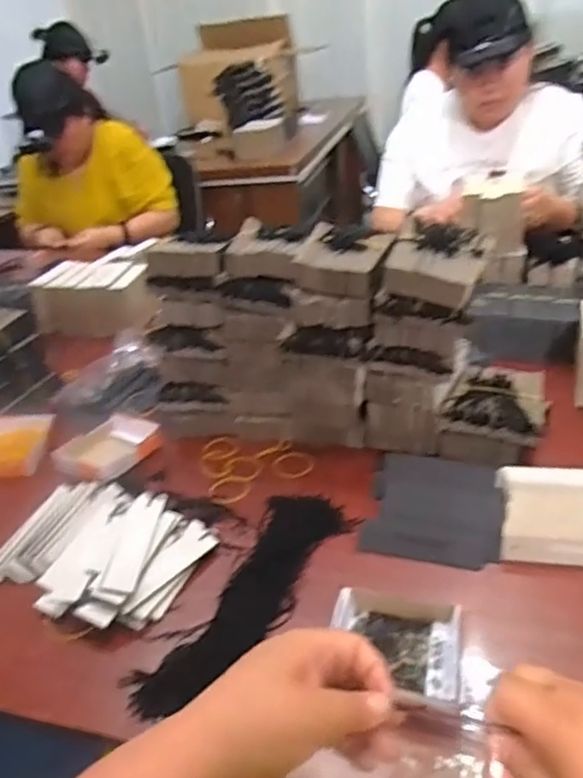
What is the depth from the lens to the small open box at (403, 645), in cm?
55.4
